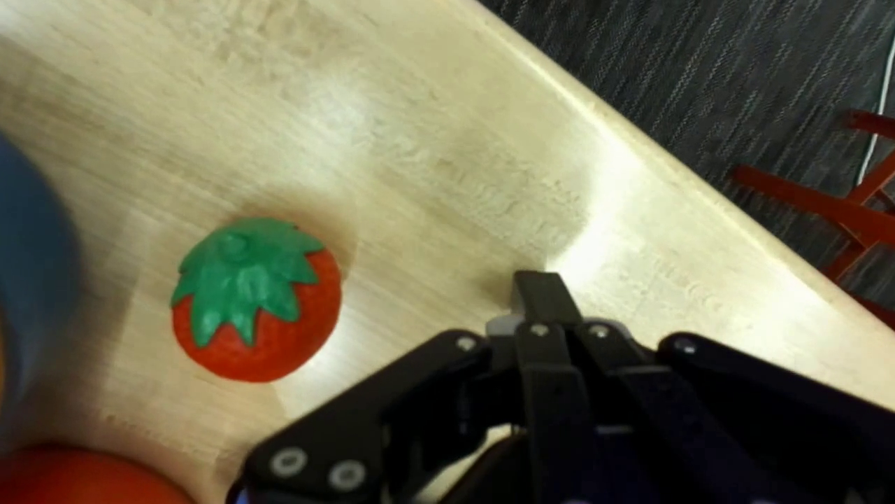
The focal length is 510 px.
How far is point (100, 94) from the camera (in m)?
0.144
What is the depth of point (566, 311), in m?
0.139
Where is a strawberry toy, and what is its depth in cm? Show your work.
Location: (256, 299)
Opposite edges: (236, 379), (276, 219)
Size in pixels = √((276 − 236)² + (379 − 219)²) = 165 px
Physical size ≈ 4.3 cm
Depth = focal length × physical size ÷ size in pixels = 510 × 4.3 ÷ 165 = 13.3 cm
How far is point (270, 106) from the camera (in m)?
0.148
